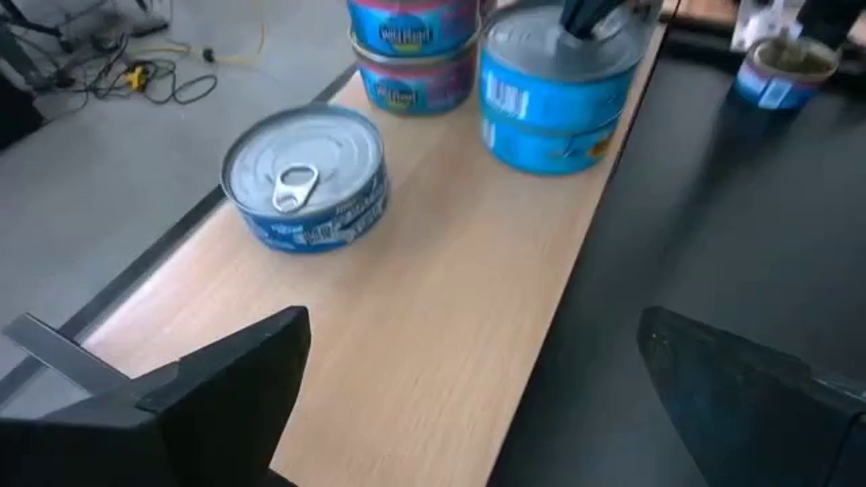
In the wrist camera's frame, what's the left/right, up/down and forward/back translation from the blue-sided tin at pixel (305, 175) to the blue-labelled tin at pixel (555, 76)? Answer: Right 5.0 inches; up 1.8 inches; back 0.5 inches.
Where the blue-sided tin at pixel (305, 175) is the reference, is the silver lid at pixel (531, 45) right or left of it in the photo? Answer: Right.
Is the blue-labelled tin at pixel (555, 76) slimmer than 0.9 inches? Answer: Nope.
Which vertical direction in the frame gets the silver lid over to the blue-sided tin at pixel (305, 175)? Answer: Down.
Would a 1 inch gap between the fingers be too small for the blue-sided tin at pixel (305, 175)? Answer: Yep.
